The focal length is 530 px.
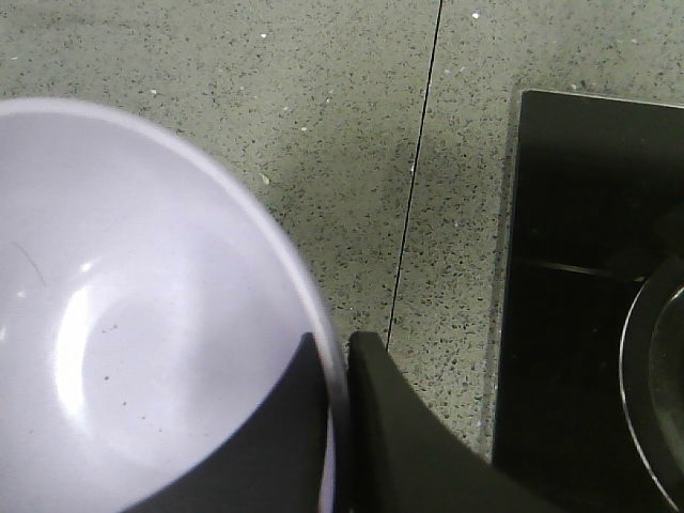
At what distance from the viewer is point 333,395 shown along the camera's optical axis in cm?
9.5

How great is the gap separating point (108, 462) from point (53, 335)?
1.58 inches

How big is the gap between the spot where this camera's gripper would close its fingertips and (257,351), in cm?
3.5

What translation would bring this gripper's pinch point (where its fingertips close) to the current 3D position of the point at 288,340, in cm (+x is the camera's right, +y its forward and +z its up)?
(-1.5, 1.9, 0.3)

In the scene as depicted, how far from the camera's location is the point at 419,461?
0.069 metres

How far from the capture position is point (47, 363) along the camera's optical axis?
0.508 ft

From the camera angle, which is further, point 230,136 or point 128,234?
point 230,136

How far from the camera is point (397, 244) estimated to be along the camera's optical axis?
1.028 ft

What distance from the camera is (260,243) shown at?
0.135 metres

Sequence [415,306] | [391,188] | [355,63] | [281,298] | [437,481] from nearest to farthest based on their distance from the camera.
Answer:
1. [437,481]
2. [281,298]
3. [415,306]
4. [391,188]
5. [355,63]

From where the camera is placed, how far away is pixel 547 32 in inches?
14.37

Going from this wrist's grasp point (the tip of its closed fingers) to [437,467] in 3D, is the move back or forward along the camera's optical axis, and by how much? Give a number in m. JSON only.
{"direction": "back", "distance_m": 0.052}

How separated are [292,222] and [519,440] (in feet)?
0.568

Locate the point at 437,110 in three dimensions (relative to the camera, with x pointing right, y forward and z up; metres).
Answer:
(0.062, 0.346, 0.085)

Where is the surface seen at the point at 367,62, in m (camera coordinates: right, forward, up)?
(0.017, 0.363, 0.122)

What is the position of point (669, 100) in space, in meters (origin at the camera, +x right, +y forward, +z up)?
(0.209, 0.340, 0.089)

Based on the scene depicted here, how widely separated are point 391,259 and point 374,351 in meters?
0.206

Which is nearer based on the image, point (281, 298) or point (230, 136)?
point (281, 298)

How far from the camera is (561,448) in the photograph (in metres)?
0.265

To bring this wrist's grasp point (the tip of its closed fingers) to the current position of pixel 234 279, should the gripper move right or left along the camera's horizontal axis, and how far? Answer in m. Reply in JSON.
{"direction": "left", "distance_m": 0.030}

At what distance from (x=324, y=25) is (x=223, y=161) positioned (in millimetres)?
127

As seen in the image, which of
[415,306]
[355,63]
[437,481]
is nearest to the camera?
[437,481]

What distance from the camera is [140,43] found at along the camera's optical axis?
0.379 meters

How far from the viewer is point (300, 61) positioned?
0.366 m

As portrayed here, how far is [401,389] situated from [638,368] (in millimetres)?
231

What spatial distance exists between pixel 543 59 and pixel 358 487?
13.30 inches
